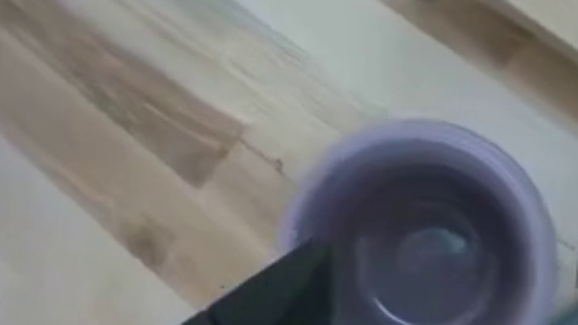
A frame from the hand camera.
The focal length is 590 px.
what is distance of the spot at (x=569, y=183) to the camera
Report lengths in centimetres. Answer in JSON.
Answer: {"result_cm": 25.8}
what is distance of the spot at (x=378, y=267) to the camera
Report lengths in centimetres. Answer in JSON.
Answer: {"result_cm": 26.2}
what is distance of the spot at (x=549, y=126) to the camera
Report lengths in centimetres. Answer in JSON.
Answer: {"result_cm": 26.5}
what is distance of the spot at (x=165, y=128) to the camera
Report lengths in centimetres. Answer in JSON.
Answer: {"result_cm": 32.1}
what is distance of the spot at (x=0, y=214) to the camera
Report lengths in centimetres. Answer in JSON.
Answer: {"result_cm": 33.8}
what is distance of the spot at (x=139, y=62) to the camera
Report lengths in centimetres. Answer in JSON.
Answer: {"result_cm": 33.3}
